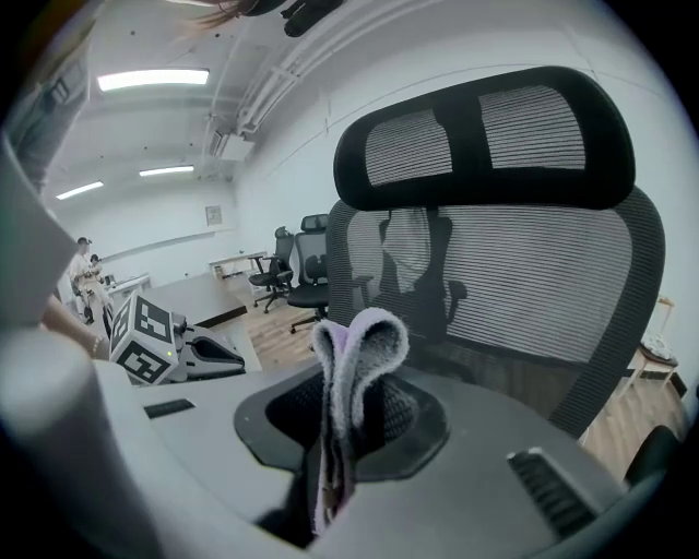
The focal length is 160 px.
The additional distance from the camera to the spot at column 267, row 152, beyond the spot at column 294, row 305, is 1.07 meters.
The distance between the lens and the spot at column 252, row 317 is 1.92 meters.
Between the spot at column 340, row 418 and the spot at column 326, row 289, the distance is 1.45 meters.
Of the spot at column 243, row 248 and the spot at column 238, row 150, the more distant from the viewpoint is the spot at column 243, row 248.
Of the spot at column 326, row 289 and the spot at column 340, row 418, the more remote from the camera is the spot at column 326, row 289.
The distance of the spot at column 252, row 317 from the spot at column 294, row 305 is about 1.07 meters.
